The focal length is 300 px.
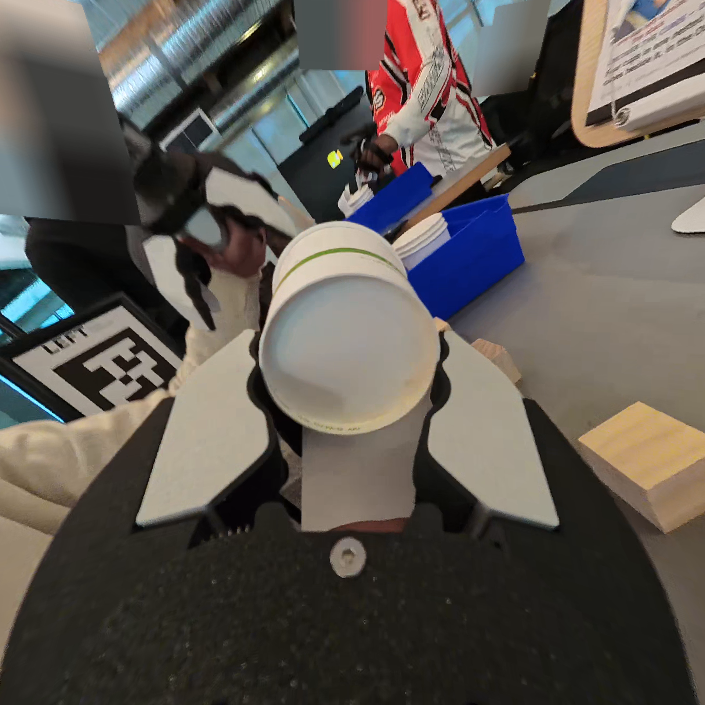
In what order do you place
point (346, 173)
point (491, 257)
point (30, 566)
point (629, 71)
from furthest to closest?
point (346, 173), point (491, 257), point (30, 566), point (629, 71)

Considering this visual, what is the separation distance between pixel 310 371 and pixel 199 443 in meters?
0.042

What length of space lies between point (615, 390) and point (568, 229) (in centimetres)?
33.2

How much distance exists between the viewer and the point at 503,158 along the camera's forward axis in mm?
783

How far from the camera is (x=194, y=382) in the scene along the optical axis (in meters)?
0.093

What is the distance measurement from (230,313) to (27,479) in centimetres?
27.1

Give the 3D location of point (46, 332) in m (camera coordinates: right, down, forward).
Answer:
(-0.543, -0.036, 0.525)

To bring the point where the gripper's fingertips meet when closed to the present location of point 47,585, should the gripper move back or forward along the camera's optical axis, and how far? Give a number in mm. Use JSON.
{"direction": "back", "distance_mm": 95}

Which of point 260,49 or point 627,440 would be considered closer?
point 627,440

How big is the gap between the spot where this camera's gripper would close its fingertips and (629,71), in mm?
344

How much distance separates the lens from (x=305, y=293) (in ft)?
0.304

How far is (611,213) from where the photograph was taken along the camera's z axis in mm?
402

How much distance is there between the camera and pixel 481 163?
778mm

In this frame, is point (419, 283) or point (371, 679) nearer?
point (371, 679)

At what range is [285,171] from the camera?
3.651 meters

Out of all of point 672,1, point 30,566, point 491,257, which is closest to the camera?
point 672,1

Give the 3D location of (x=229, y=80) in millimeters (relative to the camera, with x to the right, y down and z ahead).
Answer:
(-1606, -3555, 3867)

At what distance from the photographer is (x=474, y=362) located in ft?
0.338

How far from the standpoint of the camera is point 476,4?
4034mm

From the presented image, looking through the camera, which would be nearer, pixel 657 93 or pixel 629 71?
pixel 657 93

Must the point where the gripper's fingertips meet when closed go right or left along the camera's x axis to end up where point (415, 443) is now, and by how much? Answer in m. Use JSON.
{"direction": "right", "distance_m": 0.065}

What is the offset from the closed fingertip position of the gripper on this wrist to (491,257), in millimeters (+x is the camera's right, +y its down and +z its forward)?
(203, -129, 287)

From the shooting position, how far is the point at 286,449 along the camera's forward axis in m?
0.739

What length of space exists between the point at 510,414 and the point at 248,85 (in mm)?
5067

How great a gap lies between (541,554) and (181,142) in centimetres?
487.7

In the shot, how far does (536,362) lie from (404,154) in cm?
121.6

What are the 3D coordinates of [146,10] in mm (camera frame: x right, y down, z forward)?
(-1776, -2955, 2553)
